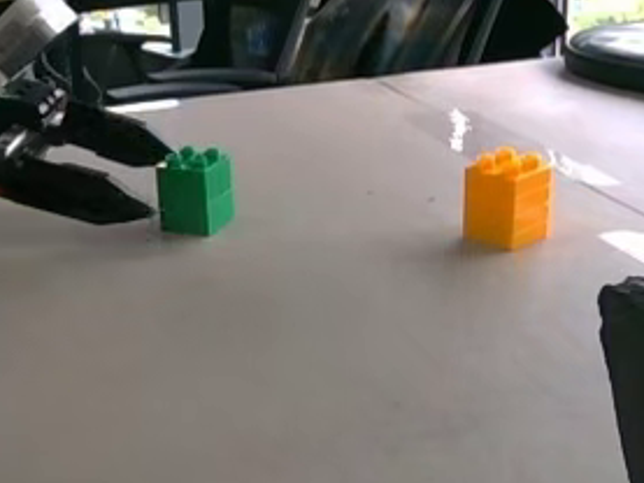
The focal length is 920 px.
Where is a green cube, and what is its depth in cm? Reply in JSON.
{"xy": [198, 205], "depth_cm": 47.8}
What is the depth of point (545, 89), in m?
0.760
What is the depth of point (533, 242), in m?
0.442
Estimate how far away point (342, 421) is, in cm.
31.4
